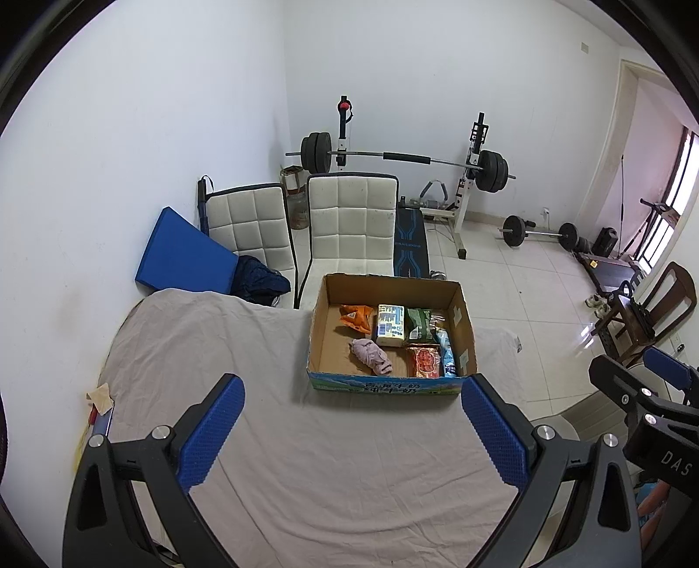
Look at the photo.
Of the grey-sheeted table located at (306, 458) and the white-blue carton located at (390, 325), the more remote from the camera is the white-blue carton.
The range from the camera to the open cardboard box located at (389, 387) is 503 millimetres.
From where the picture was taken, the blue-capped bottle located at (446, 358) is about 568 millimetres away.
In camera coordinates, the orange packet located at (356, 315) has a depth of 615 millimetres.
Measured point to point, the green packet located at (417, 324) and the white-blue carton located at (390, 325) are 63 millimetres apart.
